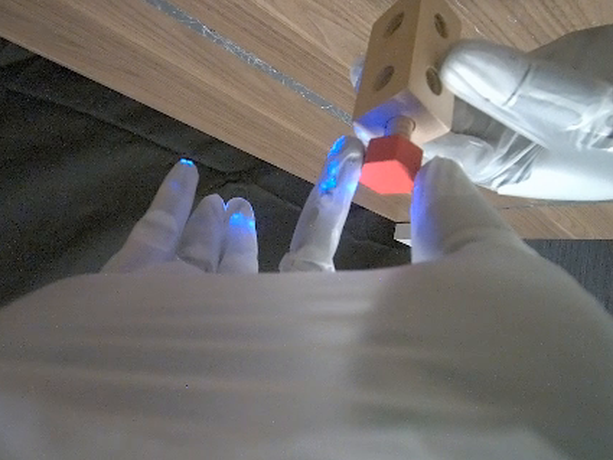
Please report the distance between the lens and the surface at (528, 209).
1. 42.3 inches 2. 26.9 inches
2
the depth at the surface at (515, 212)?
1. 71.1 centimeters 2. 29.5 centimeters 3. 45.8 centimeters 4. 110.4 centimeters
1
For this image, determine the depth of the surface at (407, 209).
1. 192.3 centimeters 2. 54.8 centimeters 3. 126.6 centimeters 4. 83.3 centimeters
4
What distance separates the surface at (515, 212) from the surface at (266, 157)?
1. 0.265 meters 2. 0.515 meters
2
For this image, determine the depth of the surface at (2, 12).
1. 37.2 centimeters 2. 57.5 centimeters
1
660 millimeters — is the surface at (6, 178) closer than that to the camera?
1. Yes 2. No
1
